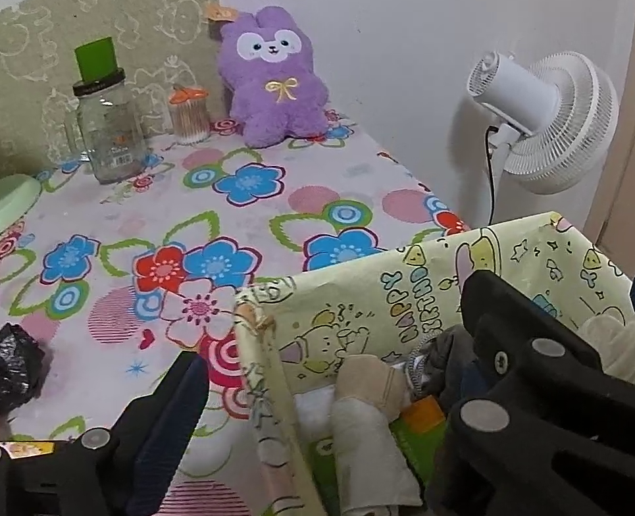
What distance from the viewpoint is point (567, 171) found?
569 millimetres

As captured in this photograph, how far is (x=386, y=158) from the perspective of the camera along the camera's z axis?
18.82 inches

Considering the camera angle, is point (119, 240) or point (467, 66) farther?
point (467, 66)

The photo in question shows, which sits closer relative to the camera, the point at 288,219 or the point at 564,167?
the point at 288,219

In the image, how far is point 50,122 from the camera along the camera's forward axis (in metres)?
0.52

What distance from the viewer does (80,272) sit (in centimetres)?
34.8

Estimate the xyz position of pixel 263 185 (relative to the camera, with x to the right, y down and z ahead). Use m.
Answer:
(-0.060, -0.080, 0.443)

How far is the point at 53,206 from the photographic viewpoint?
0.45m

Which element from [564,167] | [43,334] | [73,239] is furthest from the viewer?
[564,167]

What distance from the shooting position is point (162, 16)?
0.49 metres

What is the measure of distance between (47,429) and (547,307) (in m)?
0.35

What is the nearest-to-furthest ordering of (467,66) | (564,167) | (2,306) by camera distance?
(2,306), (564,167), (467,66)

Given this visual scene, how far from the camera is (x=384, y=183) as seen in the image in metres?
0.43

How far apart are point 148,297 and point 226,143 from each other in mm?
296

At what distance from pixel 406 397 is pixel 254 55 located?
0.47 metres

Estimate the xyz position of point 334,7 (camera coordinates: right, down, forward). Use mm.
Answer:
(24, -406, 568)

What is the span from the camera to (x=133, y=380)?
10.09 inches

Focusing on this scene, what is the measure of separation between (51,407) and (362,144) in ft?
1.50

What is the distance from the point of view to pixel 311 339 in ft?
0.67

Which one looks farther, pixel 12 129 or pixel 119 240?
pixel 12 129

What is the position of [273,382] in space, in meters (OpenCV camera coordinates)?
(-0.018, 0.051, 0.160)

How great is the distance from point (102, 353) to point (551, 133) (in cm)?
70.7

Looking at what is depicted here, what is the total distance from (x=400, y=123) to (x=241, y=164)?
0.39 metres
